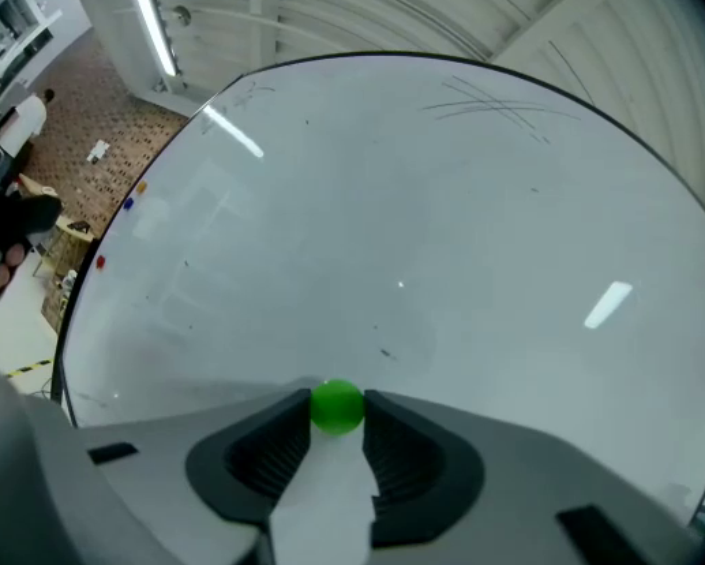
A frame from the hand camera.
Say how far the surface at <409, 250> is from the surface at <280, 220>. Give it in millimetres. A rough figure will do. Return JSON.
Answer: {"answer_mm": 103}
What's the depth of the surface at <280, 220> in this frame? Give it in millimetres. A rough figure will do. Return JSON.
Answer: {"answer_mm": 157}
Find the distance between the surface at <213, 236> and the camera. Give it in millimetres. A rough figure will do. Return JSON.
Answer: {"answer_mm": 168}
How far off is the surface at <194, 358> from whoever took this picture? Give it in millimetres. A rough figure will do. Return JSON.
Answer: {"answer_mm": 132}
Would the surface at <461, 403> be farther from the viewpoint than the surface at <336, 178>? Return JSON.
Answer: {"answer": false}
